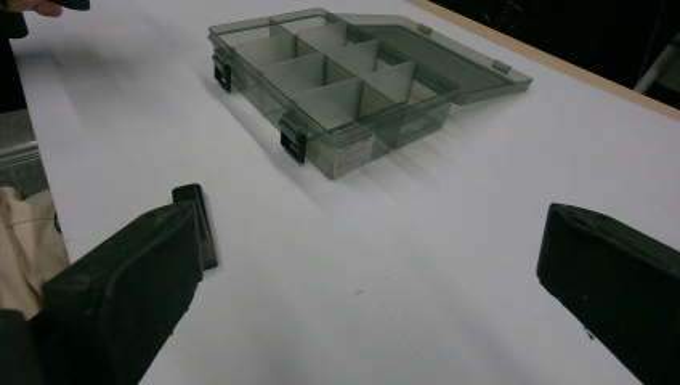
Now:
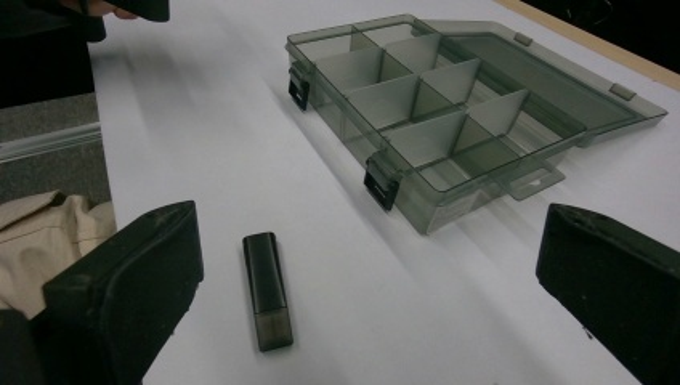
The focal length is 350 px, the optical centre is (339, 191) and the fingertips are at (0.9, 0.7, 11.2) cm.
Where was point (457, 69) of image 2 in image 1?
[358, 48]
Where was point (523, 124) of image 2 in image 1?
[417, 91]
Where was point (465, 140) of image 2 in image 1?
[368, 105]
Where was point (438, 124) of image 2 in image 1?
[339, 88]
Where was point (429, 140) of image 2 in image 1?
[334, 104]
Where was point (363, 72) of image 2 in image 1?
[280, 57]
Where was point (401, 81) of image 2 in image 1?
[309, 58]
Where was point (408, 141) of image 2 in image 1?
[314, 104]
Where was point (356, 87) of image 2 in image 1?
[269, 64]
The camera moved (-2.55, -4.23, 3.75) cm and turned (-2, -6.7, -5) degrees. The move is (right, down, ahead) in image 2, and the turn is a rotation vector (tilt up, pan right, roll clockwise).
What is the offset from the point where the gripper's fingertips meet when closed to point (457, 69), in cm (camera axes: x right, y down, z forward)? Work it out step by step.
Match in image 1: (358, 48)
Lens distortion: small
Corrected for the turn = (358, 48) rotated by (2, 6.7, 5) degrees = (413, 35)
Shift in x = 413 - 457 = -44 px
Pixels from centre = 413 - 339 = 74 px
Depth = (focal length · move right - pixels from centre · move ahead) / shift = (350 · (-2.55) - 74 · 3.75) / (-44) = (-892.5 - 277.5) / (-44) = -1170 / (-44) = 26.6 cm
Right of the camera ≈ 9.1 cm
Down from the camera ≈ -9.4 cm
From the fingertips = (right, down, depth) - fingertips = (9.1, -9.4, 26.6) - (0.9, 0.7, 11.2) = (8.2, -10.1, 15.4) cm
Would the fingertips close on that exact spot? no
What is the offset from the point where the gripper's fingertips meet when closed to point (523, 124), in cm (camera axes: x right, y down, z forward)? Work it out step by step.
Match in image 1: (417, 91)
Lens distortion: small
Corrected for the turn = (417, 91) rotated by (2, 6.7, 5) degrees = (472, 83)
Shift in x = 472 - 523 = -51 px
Pixels from centre = 472 - 339 = 133 px
Depth = (focal length · move right - pixels from centre · move ahead) / shift = (350 · (-2.55) - 133 · 3.75) / (-51) = (-892.5 - 498.75) / (-51) = -1391.25 / (-51) = 27.3 cm
Right of the camera ≈ 14.5 cm
Down from the camera ≈ -5.3 cm
From the fingertips = (right, down, depth) - fingertips = (14.5, -5.3, 27.3) - (0.9, 0.7, 11.2) = (13.6, -6.0, 16.1) cm
Would the fingertips close on that exact spot? no
